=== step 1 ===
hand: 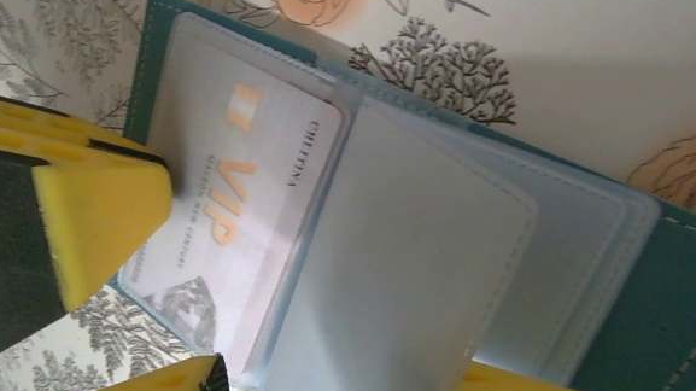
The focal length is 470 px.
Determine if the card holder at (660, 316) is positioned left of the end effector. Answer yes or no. no
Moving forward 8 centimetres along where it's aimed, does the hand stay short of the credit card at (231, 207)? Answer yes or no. no
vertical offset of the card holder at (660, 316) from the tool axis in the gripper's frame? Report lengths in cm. 1.5 up
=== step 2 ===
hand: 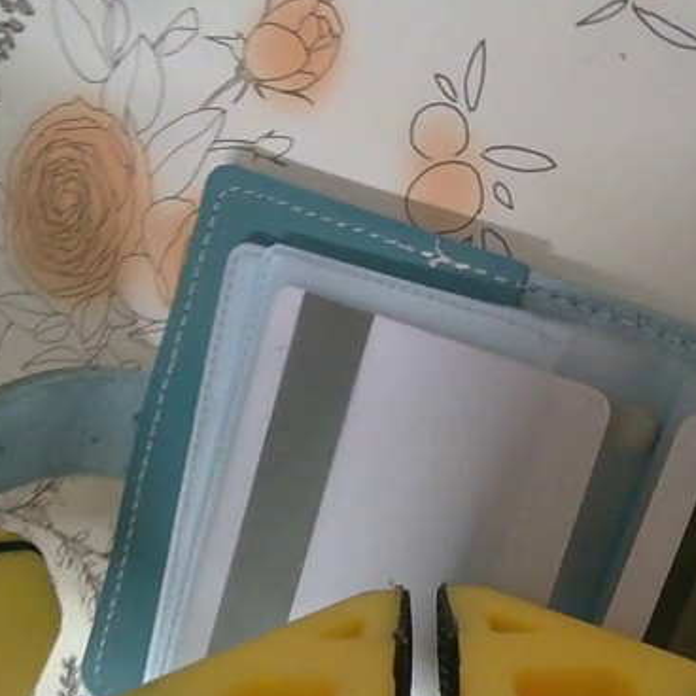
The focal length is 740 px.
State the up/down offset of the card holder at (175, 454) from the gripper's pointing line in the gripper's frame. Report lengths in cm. 0.3 up
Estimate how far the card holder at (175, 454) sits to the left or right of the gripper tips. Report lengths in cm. 4.1 to the left
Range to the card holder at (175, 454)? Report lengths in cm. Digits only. 12.2
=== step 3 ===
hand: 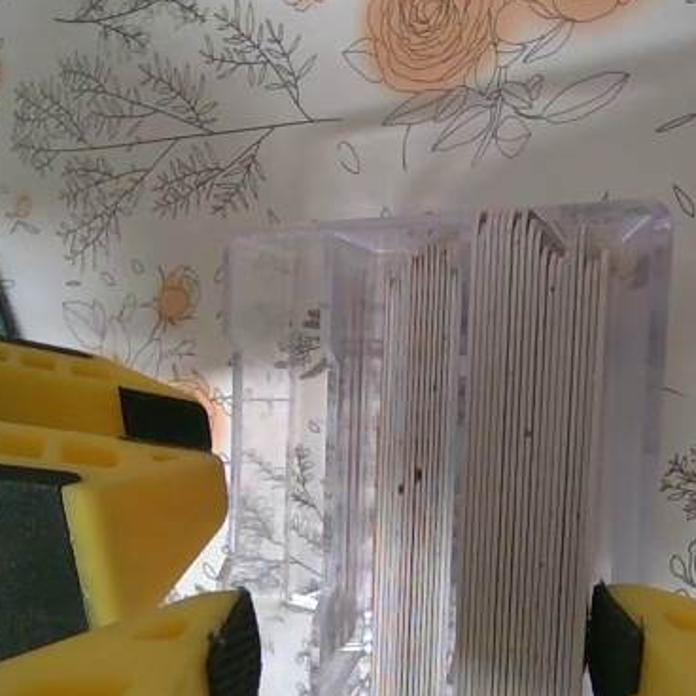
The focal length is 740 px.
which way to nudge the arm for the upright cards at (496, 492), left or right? right
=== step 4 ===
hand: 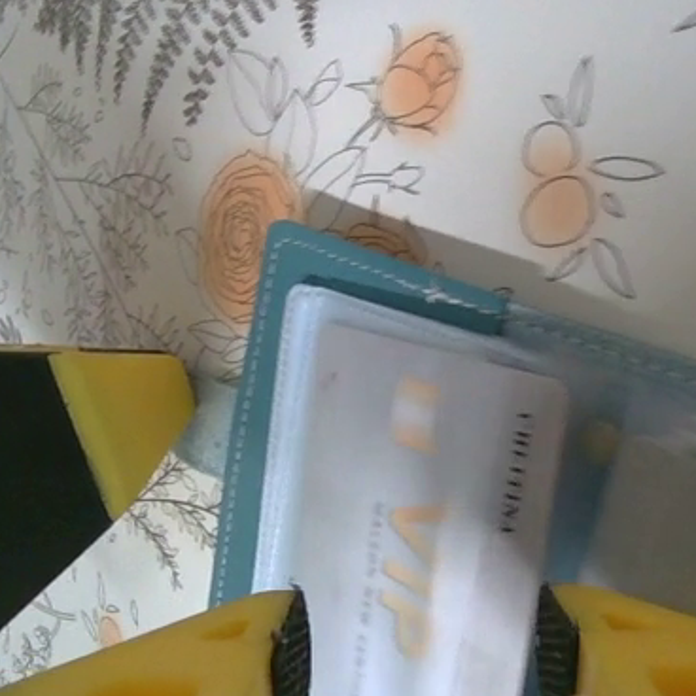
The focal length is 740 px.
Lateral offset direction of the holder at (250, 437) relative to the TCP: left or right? left
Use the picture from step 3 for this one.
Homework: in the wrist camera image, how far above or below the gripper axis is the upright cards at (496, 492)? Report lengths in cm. 0.5 up
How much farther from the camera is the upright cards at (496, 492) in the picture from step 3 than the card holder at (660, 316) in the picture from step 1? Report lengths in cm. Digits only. 2.3
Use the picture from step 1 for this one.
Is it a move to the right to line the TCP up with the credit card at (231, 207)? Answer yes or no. no
